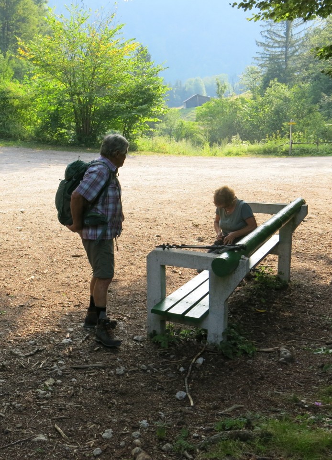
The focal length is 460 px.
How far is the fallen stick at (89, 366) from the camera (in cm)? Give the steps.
Edge pixels: (71, 366), (112, 365)
True size ~ 30.2 cm
Apparent size = sqrt((112 - 71)**2 + (366 - 365)**2) = 41 px
Depth = focal length * true size / apparent size = 460 * 30.2 / 41 = 338.8 cm
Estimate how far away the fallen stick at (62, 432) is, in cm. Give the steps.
Edge pixels: (54, 424), (68, 440)
True size ~ 11.9 cm
Apparent size = sqrt((68 - 54)**2 + (440 - 424)**2) = 21 px
Depth = focal length * true size / apparent size = 460 * 11.9 / 21 = 260.7 cm
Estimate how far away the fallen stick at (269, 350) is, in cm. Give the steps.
Edge pixels: (256, 351), (279, 349)
True size ~ 18.2 cm
Apparent size = sqrt((279 - 256)**2 + (351 - 349)**2) = 23 px
Depth = focal length * true size / apparent size = 460 * 18.2 / 23 = 364.0 cm
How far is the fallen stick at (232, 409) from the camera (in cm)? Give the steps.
Edge pixels: (217, 414), (243, 405)
True size ~ 16.5 cm
Apparent size = sqrt((243 - 217)**2 + (414 - 405)**2) = 28 px
Depth = focal length * true size / apparent size = 460 * 16.5 / 28 = 271.1 cm
